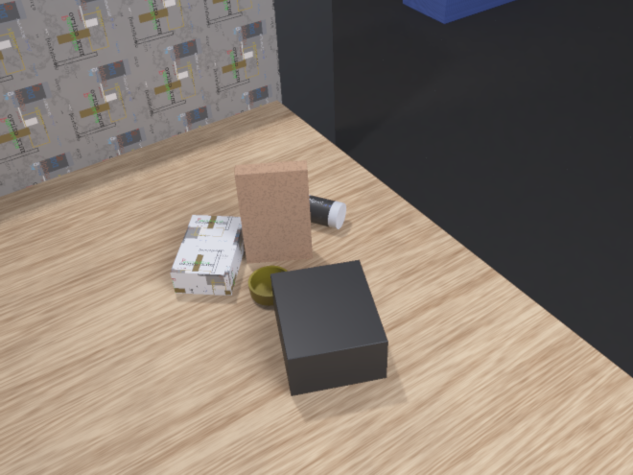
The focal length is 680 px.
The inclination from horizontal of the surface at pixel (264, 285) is 0 deg.
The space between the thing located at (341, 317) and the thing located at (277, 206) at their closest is 102 millimetres.
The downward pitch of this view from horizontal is 41 deg.
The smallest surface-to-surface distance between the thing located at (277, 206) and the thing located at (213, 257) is 6 millimetres.
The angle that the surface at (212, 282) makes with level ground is 90 deg.
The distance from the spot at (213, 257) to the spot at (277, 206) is 131 millimetres.
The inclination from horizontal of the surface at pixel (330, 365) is 90 deg.
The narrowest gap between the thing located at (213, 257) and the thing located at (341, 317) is 77 millimetres.
